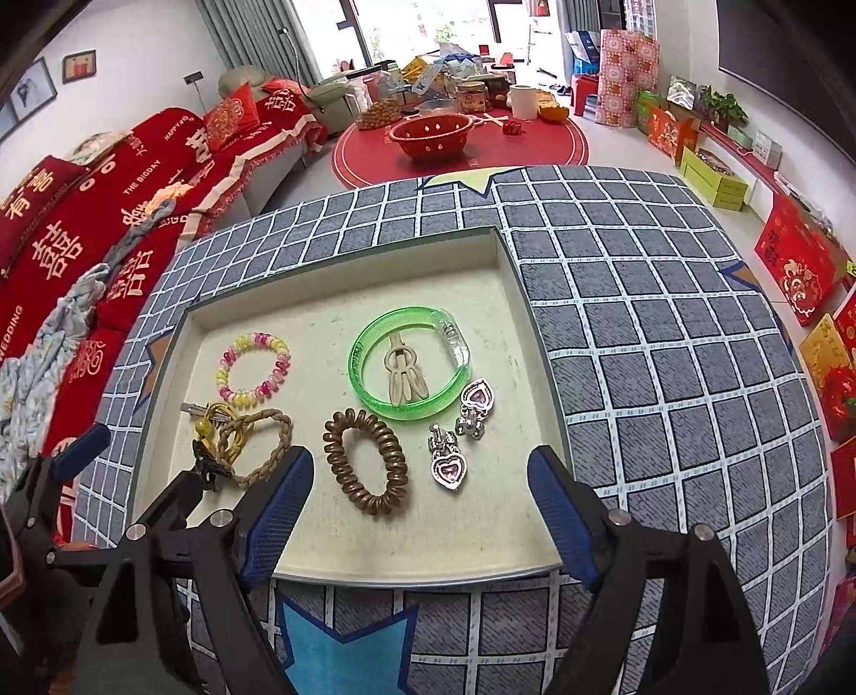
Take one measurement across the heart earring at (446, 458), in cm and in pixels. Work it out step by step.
Physical span: about 3.2 cm
Opposite edges: (443, 429), (451, 489)
Span in the image = sqrt((451 - 443)^2 + (489 - 429)^2) = 61 px
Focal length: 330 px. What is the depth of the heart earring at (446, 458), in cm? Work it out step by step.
Depth = focal length * physical span / span in the image = 330 * 3.2 / 61 = 17.3 cm
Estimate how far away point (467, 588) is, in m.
0.135
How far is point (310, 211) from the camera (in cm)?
36.1
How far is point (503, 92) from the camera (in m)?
0.740
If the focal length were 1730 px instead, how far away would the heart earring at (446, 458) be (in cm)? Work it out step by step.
Depth = focal length * physical span / span in the image = 1730 * 3.2 / 61 = 90.8 cm
